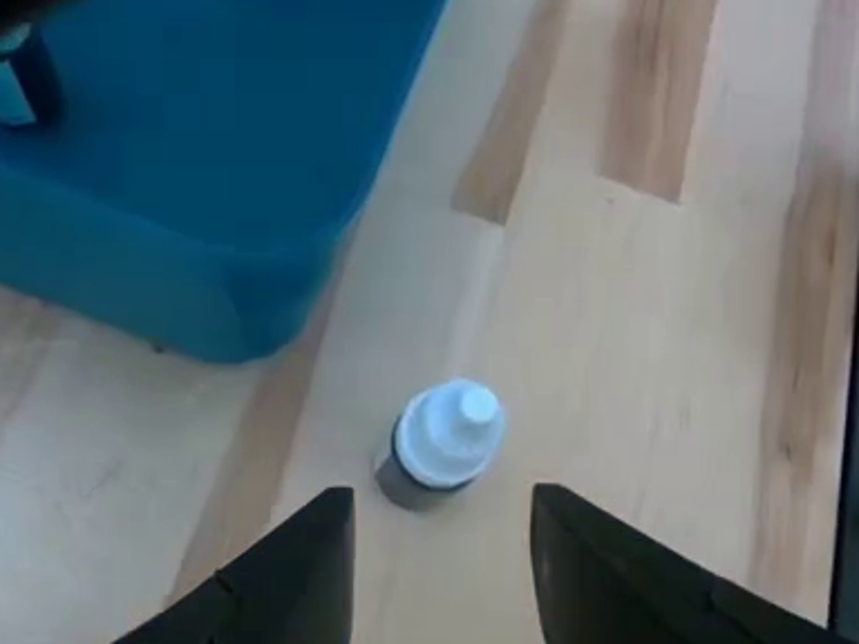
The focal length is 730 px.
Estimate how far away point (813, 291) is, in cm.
20.0
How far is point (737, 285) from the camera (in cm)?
19.6
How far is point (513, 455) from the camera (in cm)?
17.0
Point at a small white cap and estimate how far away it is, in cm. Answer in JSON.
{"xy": [455, 419], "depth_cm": 12.5}
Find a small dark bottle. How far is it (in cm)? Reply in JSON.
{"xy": [7, 74], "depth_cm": 15.6}
